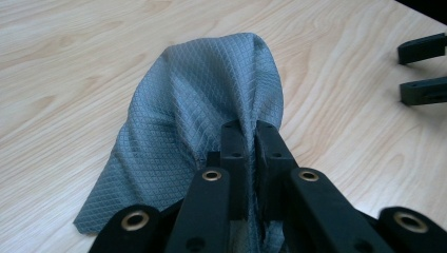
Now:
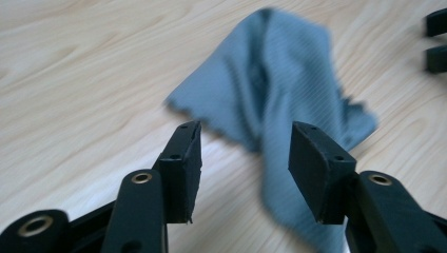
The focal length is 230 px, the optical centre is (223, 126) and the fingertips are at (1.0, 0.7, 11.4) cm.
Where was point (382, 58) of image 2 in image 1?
[361, 89]
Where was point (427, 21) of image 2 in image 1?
[399, 52]
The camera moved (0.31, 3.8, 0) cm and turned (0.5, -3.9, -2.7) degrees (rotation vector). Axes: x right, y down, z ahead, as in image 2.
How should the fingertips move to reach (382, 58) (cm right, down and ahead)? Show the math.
In image 1: (361, 89)
Lens distortion: small
Without the rotation = (361, 89) rotated by (-0.5, 3.9, 2.7) degrees = (385, 97)
Parallax in y = 97 - 58 = 39 px
Pixels from centre = 97 - 126 = -29 px
Depth = (focal length * move down - pixels from centre * move ahead) / parallax = (230 * 3.8 - (-29) * 0) / 39 = (874 - 0) / 39 = 874 / 39 = 22.4 cm
Right of the camera = (x - centre x) * depth / focal length = (382 - 223) * 22.4 / 230 = 15.5 cm
Down from the camera = (y - centre y) * depth / focal length = (58 - 126) * 22.4 / 230 = -6.6 cm
From the fingertips = (right, down, depth) - fingertips = (15.5, -6.6, 22.4) - (1.0, 0.7, 11.4) = (14.5, -7.3, 11.0) cm
Between the fingers? no
